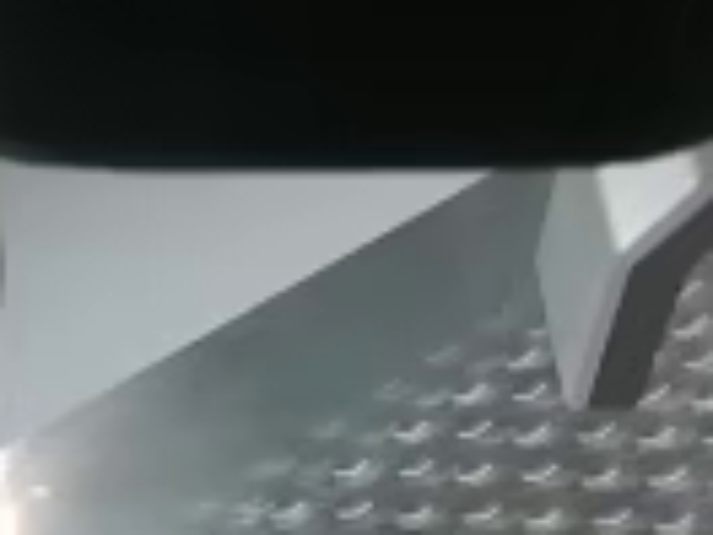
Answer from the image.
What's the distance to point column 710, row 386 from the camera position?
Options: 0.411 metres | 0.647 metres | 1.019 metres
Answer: 0.411 metres
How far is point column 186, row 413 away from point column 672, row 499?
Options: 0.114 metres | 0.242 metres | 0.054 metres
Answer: 0.114 metres
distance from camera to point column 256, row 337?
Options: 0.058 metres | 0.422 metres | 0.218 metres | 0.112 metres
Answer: 0.422 metres
